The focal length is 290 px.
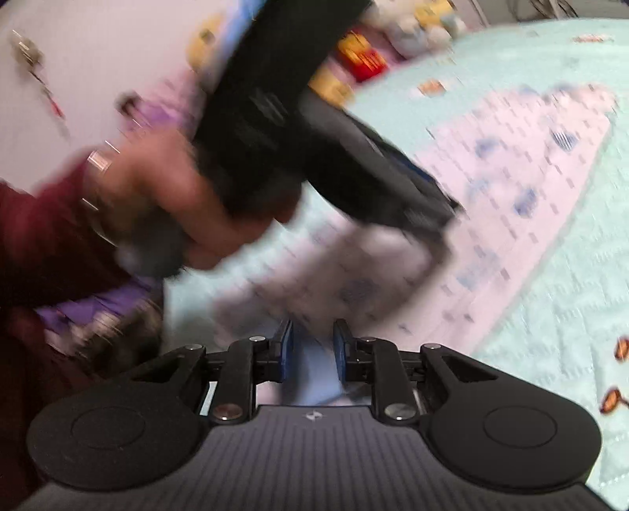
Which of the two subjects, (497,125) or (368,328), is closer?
(368,328)

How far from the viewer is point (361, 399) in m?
0.118

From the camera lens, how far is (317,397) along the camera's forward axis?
0.129 meters

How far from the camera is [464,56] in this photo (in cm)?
62.2

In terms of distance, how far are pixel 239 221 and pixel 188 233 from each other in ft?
0.086

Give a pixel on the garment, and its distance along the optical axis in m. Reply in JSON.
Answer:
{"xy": [531, 177], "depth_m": 0.154}

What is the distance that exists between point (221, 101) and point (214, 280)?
0.282 meters

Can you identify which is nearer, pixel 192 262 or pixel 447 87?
pixel 192 262

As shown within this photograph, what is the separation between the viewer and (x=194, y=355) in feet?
0.265

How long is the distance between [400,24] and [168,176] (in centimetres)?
136.9

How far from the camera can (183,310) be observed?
0.333 meters

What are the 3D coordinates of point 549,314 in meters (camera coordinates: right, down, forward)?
(0.105, 0.026, 0.099)

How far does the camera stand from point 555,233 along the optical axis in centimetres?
11.9

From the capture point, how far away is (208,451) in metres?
0.041

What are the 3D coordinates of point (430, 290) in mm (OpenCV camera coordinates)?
(61, 18, 148)

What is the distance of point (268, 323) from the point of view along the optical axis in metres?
0.215

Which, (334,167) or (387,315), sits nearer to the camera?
(334,167)

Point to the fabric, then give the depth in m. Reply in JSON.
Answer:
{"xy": [311, 377], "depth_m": 0.145}

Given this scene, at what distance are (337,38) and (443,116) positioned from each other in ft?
1.135
